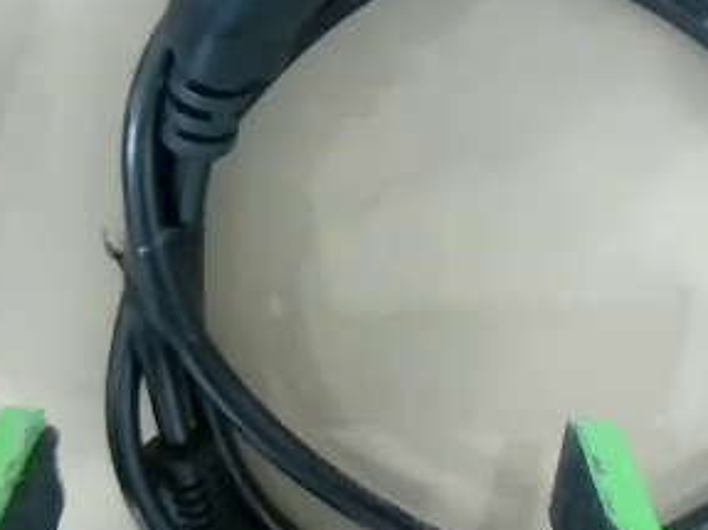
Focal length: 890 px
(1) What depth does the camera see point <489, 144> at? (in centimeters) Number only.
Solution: 15.3
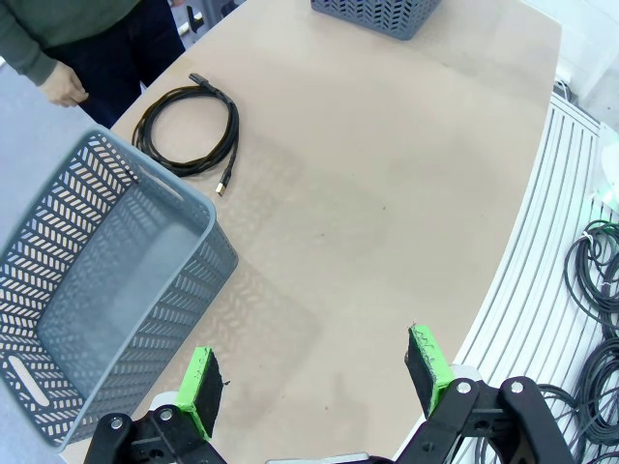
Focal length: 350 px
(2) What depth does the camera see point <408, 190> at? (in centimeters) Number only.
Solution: 42.7
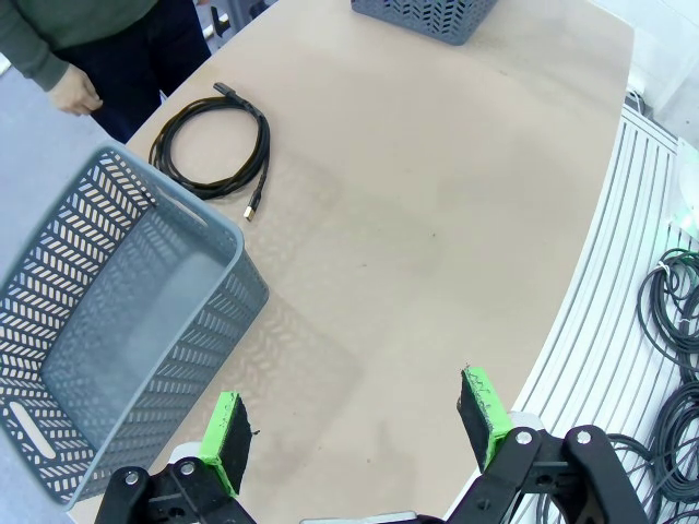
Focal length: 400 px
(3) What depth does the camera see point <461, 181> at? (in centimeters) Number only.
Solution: 44.1
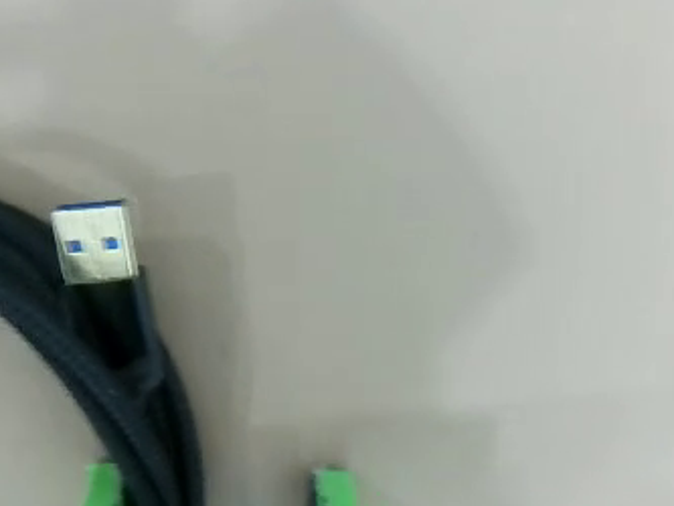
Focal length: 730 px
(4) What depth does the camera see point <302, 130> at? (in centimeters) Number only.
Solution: 12.8
